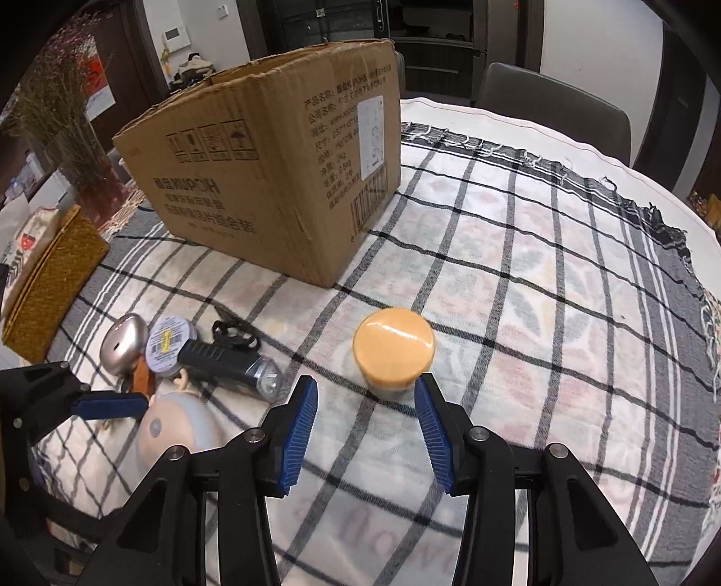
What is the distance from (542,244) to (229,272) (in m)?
0.28

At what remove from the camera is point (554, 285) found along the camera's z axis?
0.598 ft

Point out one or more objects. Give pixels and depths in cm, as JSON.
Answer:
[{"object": "small orange-lidded jar", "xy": [393, 350], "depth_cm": 12.9}]

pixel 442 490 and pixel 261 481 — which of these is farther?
pixel 442 490

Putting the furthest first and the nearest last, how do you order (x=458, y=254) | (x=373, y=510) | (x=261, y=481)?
(x=458, y=254)
(x=373, y=510)
(x=261, y=481)

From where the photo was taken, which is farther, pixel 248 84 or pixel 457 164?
pixel 457 164

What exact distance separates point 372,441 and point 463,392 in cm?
6.0

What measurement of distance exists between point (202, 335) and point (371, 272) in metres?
0.14

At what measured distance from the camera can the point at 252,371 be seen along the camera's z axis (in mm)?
142

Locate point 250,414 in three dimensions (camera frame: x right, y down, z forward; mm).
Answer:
(-72, 65, 156)

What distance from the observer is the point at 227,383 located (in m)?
0.15

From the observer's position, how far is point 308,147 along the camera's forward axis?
116 millimetres

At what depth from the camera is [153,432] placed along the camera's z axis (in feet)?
0.39

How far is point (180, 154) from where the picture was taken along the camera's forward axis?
12.4 cm

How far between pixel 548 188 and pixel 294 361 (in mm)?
325

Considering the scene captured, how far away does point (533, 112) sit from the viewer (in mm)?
382

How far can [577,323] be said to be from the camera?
16.3 cm

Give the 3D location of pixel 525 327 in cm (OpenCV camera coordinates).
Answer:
(11.0, 1.2, 16.7)
